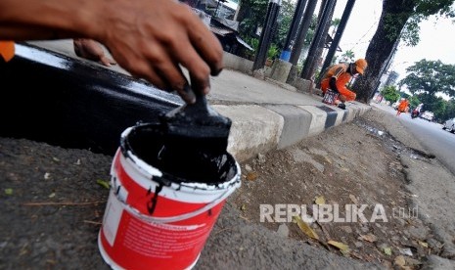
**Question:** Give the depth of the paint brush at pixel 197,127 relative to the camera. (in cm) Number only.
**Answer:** 55

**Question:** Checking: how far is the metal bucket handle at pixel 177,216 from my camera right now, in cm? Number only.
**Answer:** 53

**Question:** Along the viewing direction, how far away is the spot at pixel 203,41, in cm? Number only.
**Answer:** 49

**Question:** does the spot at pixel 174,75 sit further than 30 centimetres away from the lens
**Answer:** Yep.

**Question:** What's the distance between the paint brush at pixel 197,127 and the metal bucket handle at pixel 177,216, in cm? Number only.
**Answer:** 13

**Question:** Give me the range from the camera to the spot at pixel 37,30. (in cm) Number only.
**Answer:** 45

